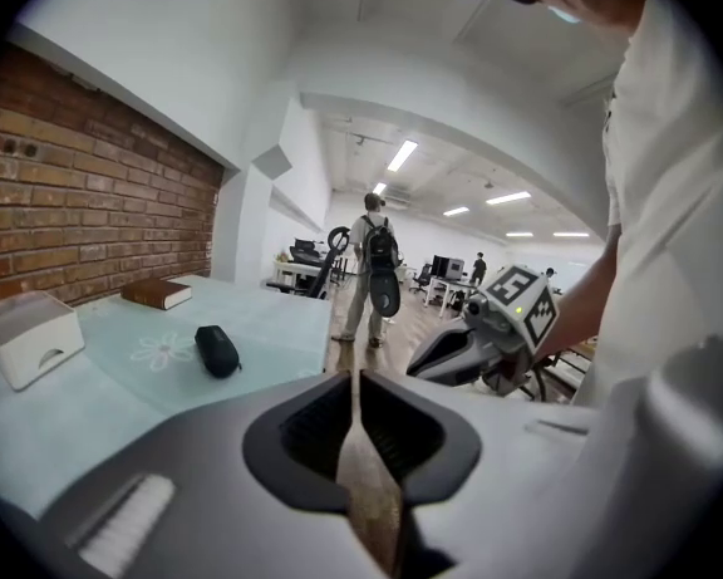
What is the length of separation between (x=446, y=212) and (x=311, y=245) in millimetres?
4452

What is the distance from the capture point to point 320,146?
3.09 meters

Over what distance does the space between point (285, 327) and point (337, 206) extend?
5.47m

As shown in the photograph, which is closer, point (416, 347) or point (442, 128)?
point (442, 128)

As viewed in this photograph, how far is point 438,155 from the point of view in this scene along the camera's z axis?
3166 millimetres

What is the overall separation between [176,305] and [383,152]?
4.36 meters

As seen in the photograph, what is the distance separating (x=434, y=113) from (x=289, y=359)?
1.84 metres

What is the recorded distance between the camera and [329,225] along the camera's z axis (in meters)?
5.39

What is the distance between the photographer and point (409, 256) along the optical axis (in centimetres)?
540.7

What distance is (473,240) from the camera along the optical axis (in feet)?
17.52

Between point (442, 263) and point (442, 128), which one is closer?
point (442, 128)

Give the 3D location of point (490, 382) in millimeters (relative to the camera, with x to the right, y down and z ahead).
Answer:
(168, 122, 210)

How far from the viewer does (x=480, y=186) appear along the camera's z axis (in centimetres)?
390.1

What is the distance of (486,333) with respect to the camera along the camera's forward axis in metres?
0.20

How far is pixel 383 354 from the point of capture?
6.624 feet

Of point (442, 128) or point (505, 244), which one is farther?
point (505, 244)

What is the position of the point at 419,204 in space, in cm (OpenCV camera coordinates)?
(176.9, -254.7, 526.3)
